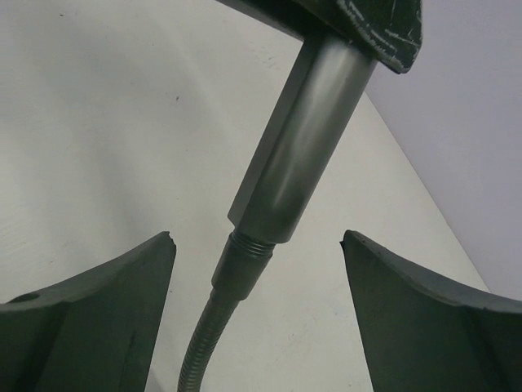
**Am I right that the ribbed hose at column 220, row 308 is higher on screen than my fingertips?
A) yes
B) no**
B) no

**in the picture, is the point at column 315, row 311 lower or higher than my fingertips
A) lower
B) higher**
A) lower

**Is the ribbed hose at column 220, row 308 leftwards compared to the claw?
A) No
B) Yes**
B) Yes

